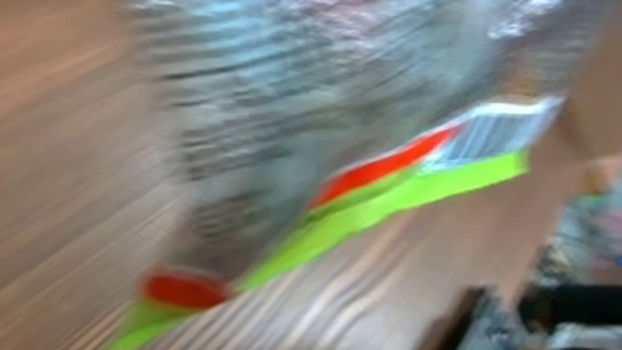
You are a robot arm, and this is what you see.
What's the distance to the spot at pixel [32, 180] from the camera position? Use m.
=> 0.305 m
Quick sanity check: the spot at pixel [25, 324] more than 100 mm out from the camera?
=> yes
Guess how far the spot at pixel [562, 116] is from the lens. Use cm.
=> 82.1 cm
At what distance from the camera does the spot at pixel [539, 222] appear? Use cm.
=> 71.0 cm
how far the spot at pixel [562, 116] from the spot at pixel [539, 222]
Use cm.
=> 18.7 cm
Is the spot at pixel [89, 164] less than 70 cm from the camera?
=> yes
